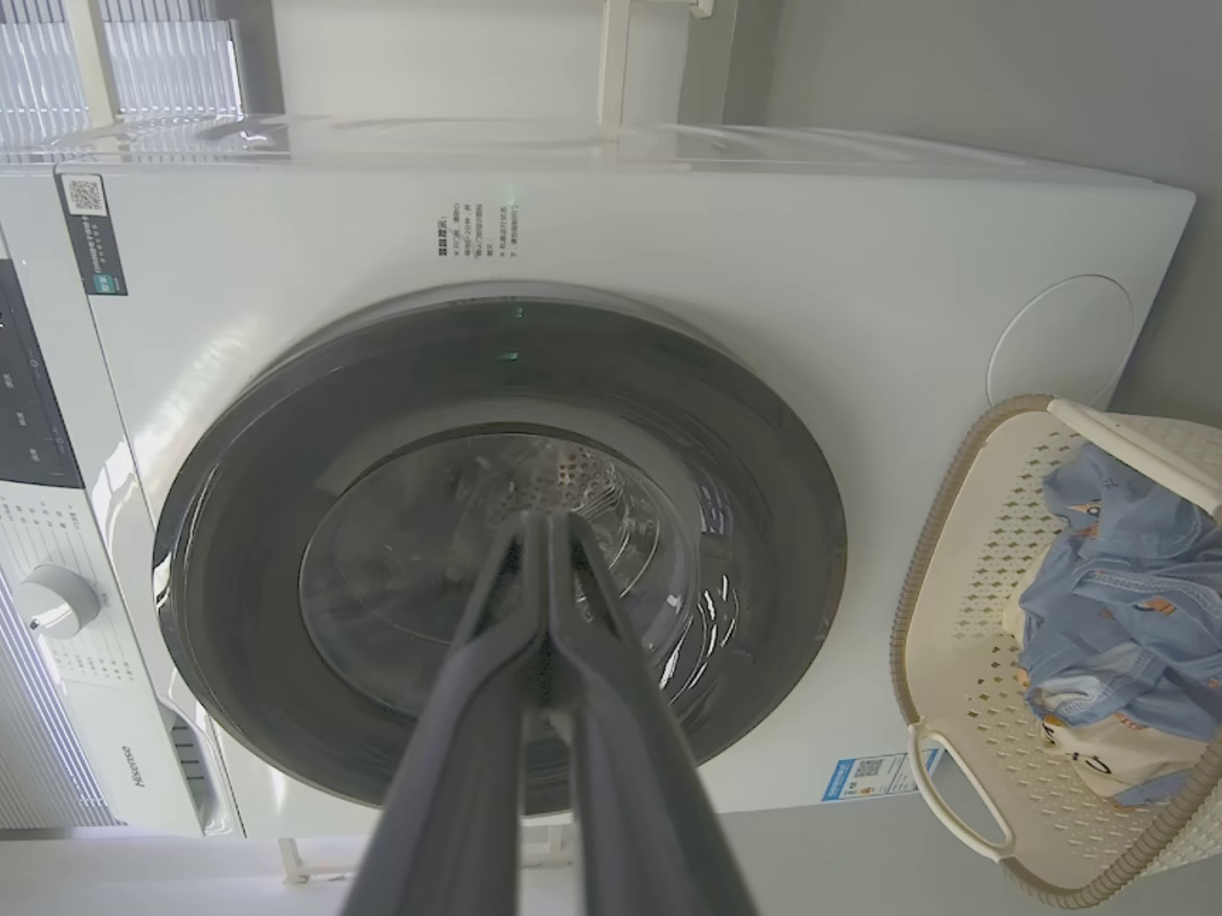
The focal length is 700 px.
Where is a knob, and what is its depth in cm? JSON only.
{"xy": [54, 602], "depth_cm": 49.6}
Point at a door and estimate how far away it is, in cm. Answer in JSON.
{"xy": [783, 534], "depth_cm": 47.5}
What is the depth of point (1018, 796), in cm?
48.6
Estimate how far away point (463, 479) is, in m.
0.51
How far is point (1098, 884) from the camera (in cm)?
38.0
